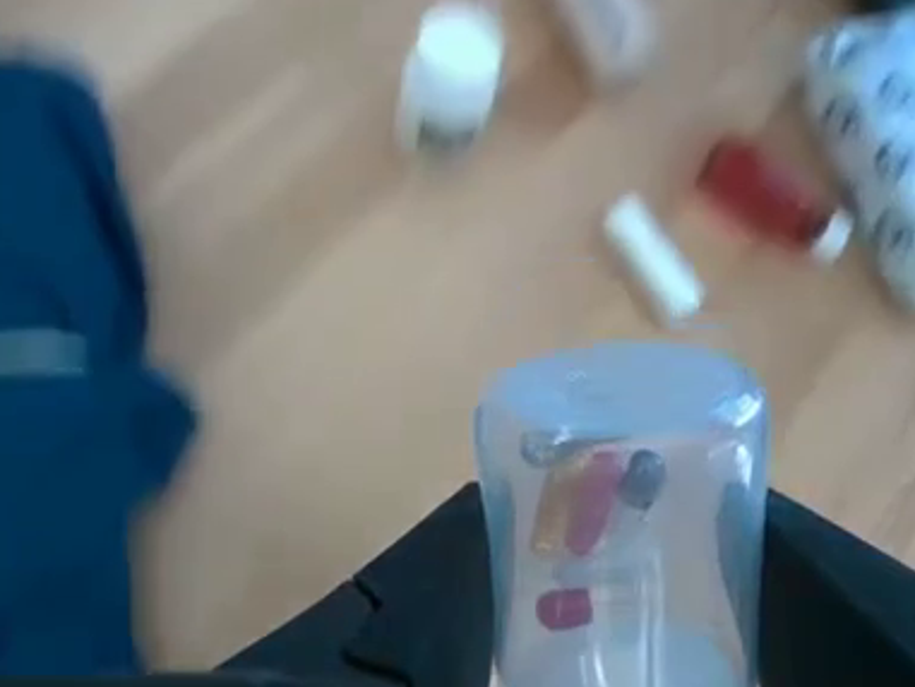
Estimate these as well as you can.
- After rotating the image 360 degrees, is the red bottle at pixel [760, 193] on the right or left of the white bottle at pixel [450, 90]?
- Right
- If this photo were rotated a quarter turn clockwise, would the white cap at pixel [834, 236] end up below or above the white bottle at pixel [450, 90]?
- Below
- To reach the red bottle at pixel [760, 193] from the image centre, should the gripper move towards or away from the image's left edge?
- Away from
